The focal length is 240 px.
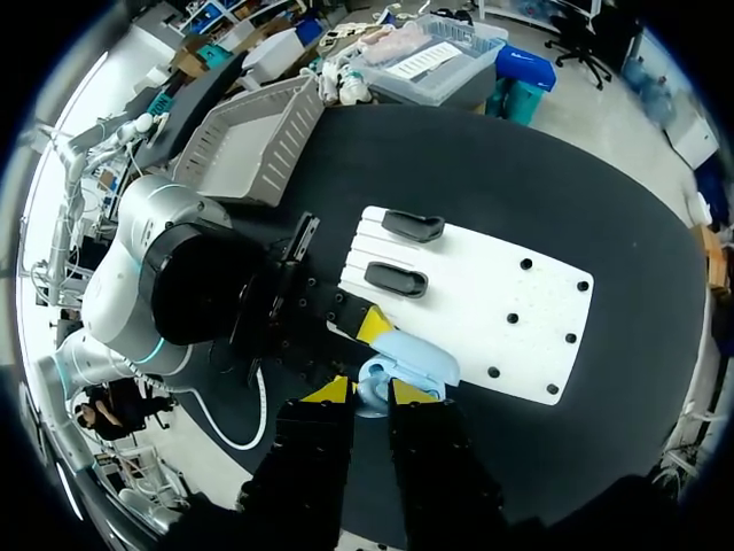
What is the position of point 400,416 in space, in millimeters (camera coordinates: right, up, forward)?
(11, -47, 80)

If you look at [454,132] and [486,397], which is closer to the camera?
[486,397]

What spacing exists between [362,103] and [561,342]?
0.754 meters

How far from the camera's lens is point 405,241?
0.270m

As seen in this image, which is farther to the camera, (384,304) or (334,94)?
(334,94)

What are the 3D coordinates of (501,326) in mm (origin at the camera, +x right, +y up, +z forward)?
(137, -41, 228)

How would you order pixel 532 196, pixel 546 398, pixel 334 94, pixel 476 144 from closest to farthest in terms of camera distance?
pixel 546 398
pixel 532 196
pixel 476 144
pixel 334 94

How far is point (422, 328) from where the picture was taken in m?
0.254

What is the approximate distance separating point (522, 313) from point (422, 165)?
217 millimetres

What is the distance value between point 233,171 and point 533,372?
0.606m

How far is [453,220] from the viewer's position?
0.263m

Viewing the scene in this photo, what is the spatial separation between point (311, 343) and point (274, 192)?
278 millimetres

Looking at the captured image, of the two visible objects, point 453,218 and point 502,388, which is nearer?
point 502,388

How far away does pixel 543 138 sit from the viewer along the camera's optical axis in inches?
9.10

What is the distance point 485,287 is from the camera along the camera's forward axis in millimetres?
238

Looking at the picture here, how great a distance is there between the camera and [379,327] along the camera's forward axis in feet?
0.427

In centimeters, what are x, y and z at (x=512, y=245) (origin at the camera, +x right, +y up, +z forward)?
(15.5, 4.8, 23.3)

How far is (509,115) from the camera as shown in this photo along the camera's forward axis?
2.759ft

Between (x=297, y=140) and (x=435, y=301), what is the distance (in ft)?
1.058

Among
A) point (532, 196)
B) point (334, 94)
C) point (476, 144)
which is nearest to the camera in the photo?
point (532, 196)

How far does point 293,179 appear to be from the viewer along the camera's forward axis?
34.3cm

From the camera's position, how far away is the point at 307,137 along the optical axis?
1.131 ft

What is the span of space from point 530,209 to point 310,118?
363 millimetres
